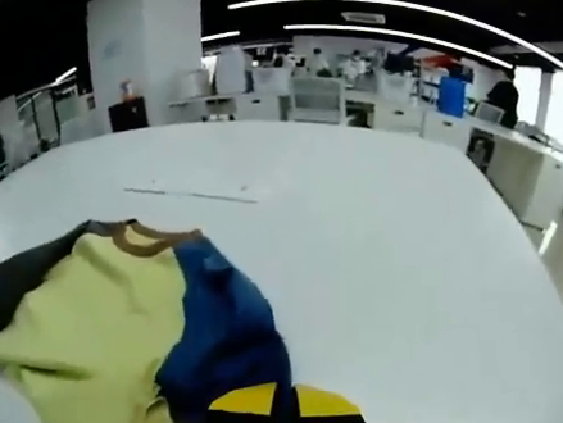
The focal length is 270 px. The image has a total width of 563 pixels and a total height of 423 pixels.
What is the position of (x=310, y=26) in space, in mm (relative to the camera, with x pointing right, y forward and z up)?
(657, 5125, 4267)

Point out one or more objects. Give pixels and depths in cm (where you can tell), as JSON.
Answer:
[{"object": "blue sleeve", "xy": [226, 327]}, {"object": "table", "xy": [405, 250], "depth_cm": 28.6}]

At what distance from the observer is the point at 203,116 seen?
3.14 m

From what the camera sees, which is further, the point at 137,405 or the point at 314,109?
the point at 314,109

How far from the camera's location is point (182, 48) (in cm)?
268.8

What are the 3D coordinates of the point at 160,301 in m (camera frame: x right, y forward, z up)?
(-0.111, 0.221, -0.079)

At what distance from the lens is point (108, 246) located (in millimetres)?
291

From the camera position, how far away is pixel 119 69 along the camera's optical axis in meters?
2.34

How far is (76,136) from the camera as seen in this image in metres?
1.66

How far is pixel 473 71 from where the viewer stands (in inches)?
141.25

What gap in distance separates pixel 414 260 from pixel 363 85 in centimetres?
399.1

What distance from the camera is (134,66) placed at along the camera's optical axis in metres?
2.30

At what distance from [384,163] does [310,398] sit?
52.4 cm

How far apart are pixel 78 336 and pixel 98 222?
228 millimetres

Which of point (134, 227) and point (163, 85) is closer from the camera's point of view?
point (134, 227)

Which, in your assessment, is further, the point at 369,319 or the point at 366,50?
the point at 366,50

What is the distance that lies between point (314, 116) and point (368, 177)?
1.82 meters

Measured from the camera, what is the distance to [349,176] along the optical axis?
1.551 feet
